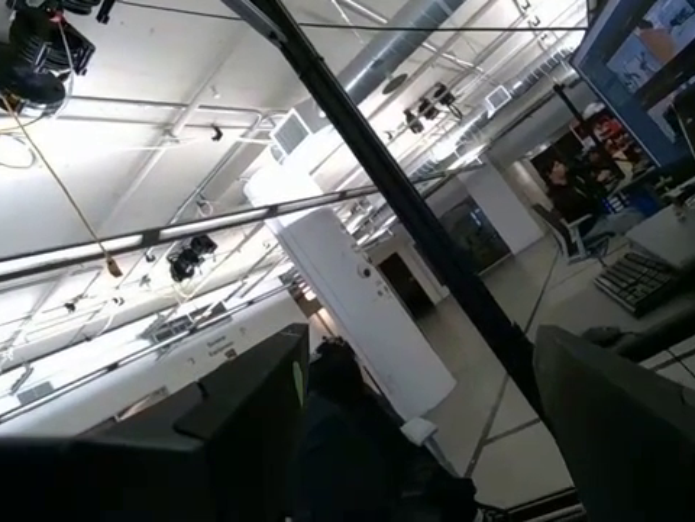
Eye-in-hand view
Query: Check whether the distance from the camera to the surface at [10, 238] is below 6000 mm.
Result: yes
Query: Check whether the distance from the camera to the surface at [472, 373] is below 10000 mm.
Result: yes
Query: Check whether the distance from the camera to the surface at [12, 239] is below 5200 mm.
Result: yes
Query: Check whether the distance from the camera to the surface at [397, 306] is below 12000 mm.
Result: yes
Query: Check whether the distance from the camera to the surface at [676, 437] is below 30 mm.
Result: no
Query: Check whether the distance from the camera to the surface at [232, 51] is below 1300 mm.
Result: no
